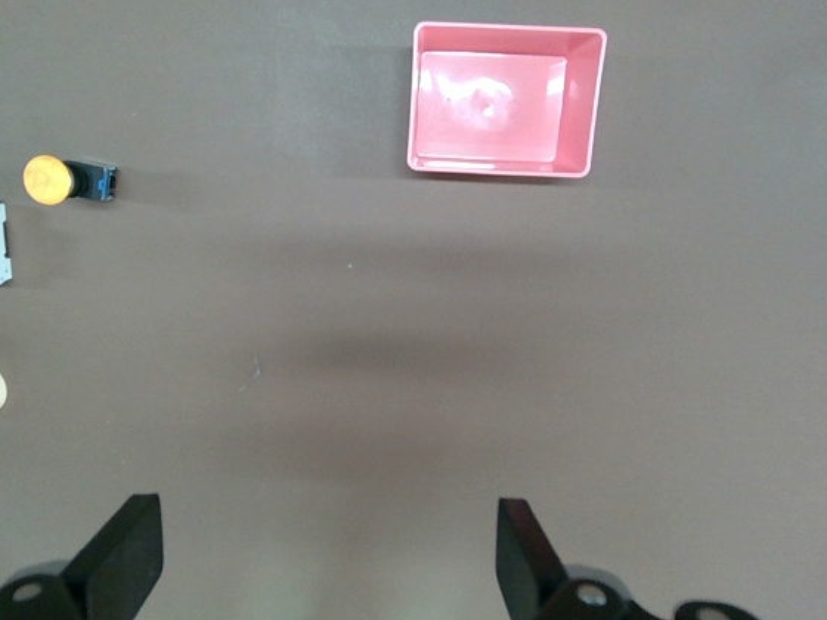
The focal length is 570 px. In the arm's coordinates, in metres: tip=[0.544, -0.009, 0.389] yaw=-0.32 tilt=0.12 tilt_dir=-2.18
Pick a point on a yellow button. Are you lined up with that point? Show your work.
Yellow button: at (49, 180)
Spot straight below the gripper: (371, 271)
Offset right in the image ≈ -0.253 m
Offset up in the image ≈ 0.090 m
Image right, in the arm's axes = (cos(yaw), sin(yaw)) = (cos(-0.32), sin(-0.32)) = (0.949, -0.315)
Image up, in the arm's axes = (-sin(yaw), cos(yaw)) = (0.315, 0.949)
Move = offset right · image right + offset up · image up = -0.253 · (0.949, -0.315) + 0.090 · (0.315, 0.949) = (-0.212, 0.165) m
Goal = tip + move = (0.544, -0.009) + (-0.212, 0.165) = (0.332, 0.156) m
Distance to move = √((-0.212)² + 0.165²) = 0.269 m
Lined up (within 0.02 m)? 0.269 ≥ 0.02, so no
